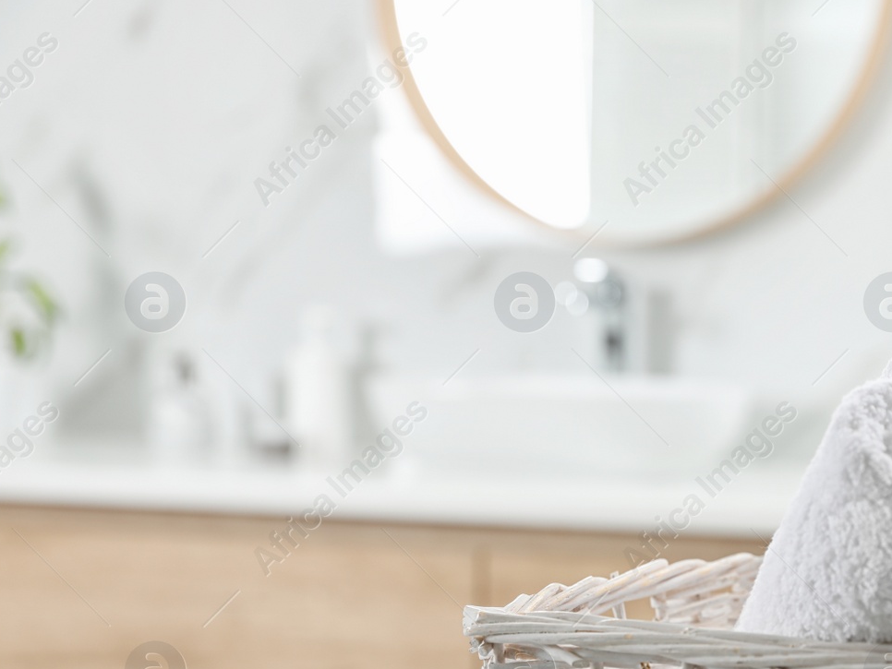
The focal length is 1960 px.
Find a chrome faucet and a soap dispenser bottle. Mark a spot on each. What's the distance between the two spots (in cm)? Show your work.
Chrome faucet: pixel (606, 308), depth ≈ 232.2 cm
Soap dispenser bottle: pixel (319, 391), depth ≈ 237.8 cm
Gap in the image plane ≈ 36.3 cm
Depth gap = 237.8 - 232.2 = 5.6 cm
Total distance = √(gap in the image plane² + depth gap²) = √(36.3² + 5.6²) = 36.7 cm
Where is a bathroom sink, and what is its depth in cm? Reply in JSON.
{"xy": [570, 424], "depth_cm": 214.5}
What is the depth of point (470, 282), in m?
2.405
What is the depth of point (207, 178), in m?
2.487
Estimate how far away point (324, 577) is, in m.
2.001
